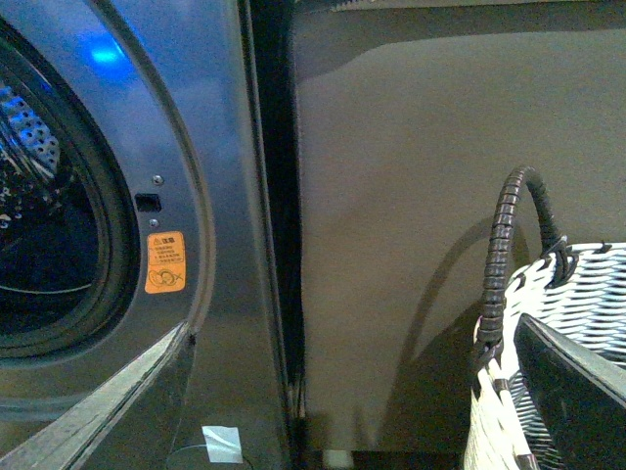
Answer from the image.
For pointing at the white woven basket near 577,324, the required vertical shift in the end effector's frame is down.
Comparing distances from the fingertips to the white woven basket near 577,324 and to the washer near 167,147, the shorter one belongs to the washer.
